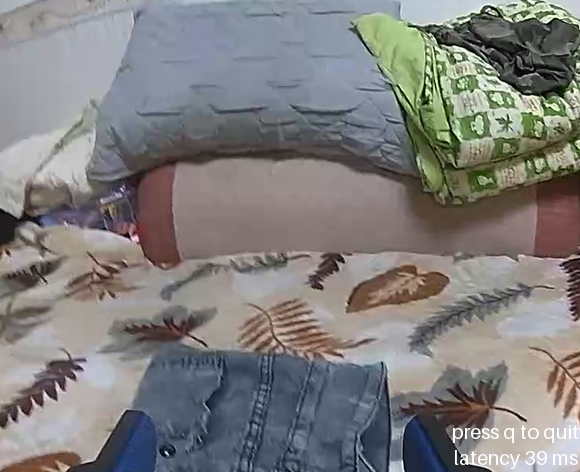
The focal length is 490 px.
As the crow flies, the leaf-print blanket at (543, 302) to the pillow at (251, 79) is 57.9 cm.
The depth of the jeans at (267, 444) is 37.6 cm.
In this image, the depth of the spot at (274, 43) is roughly 84.3 cm.
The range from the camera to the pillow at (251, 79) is 80.3 cm.
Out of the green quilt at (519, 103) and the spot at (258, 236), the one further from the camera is the spot at (258, 236).
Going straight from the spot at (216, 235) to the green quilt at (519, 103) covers 54.8 cm.
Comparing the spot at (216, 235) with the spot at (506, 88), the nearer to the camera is the spot at (506, 88).
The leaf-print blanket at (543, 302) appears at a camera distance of 60.6 cm.
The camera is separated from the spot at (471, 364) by 50.6 cm.
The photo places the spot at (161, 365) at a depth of 45.3 cm.
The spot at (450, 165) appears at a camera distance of 68.2 cm.
